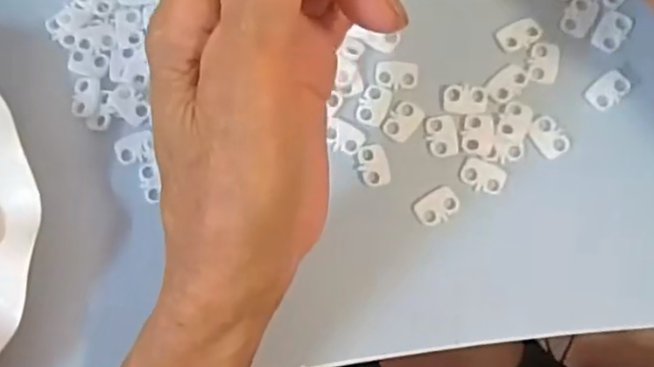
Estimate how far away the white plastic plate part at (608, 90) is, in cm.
28.5
